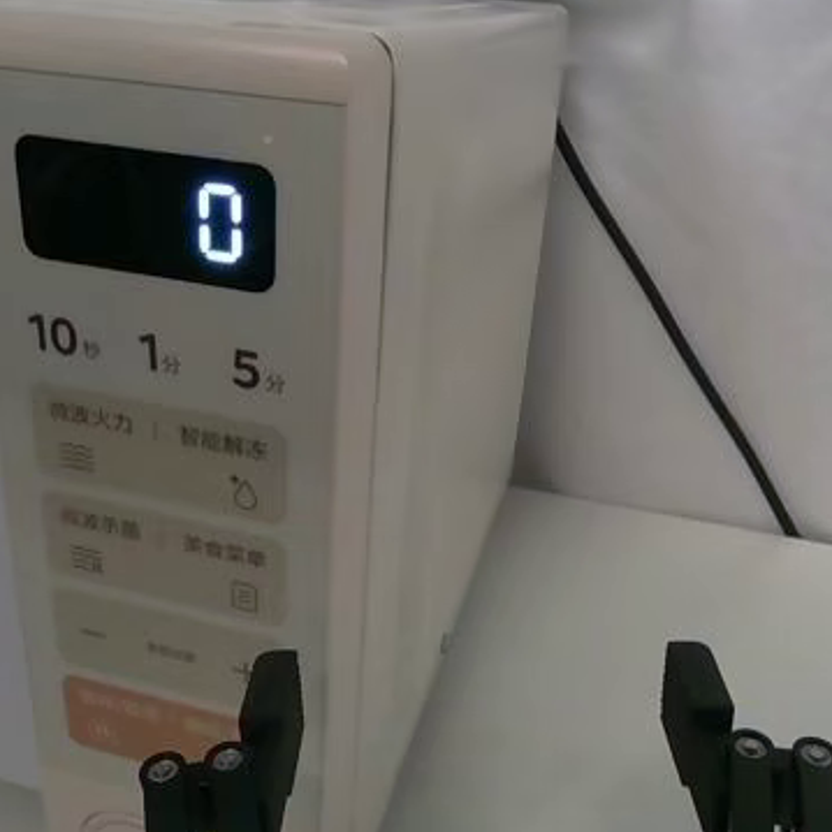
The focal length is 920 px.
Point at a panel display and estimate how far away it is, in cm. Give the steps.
Position in the image: (154, 214)
Edges: (137, 271), (153, 152)
Size in the image = sqrt((153 - 137)^2 + (271 - 152)^2) = 120 px
Physical size ≈ 2.3 cm
Distance = focal length * physical size / size in the image = 920 * 2.3 / 120 = 17.6 cm
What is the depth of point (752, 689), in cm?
38.5
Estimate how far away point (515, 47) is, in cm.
29.6
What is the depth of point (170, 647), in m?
0.212
